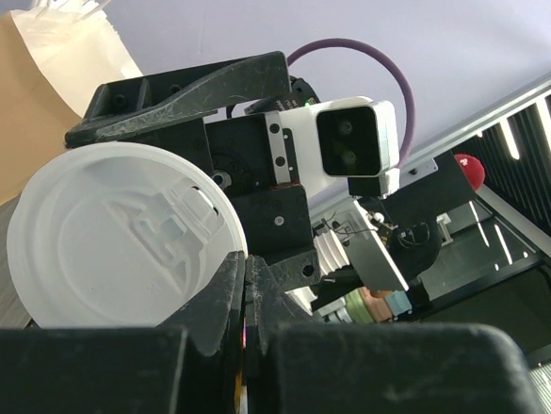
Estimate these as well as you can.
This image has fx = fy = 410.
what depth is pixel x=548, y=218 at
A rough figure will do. Looks like 399 cm.
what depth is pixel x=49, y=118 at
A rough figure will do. Looks like 33 cm.
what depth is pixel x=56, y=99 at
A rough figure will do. Looks like 32 cm.
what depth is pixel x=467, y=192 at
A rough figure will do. Looks like 107 cm.
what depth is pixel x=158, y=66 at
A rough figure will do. Looks like 79 cm.
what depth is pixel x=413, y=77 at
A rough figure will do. Looks like 85 cm.
